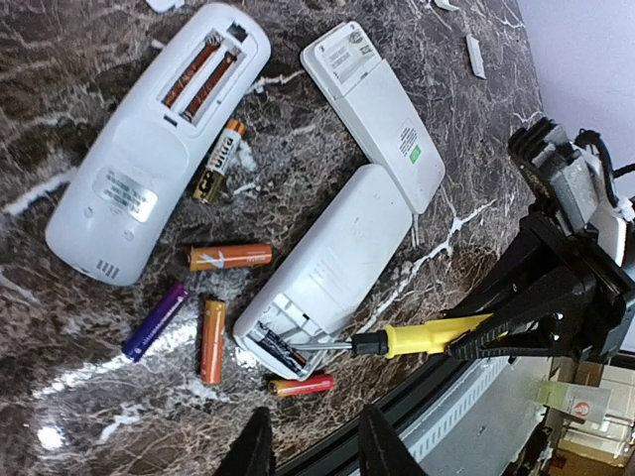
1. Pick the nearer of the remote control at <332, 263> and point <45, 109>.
point <45, 109>
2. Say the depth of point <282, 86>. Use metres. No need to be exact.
0.18 m
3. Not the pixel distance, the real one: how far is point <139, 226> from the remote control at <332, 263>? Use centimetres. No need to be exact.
10 cm
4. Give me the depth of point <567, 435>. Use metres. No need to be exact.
3.30 m
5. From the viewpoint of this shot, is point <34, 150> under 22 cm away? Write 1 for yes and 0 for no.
1
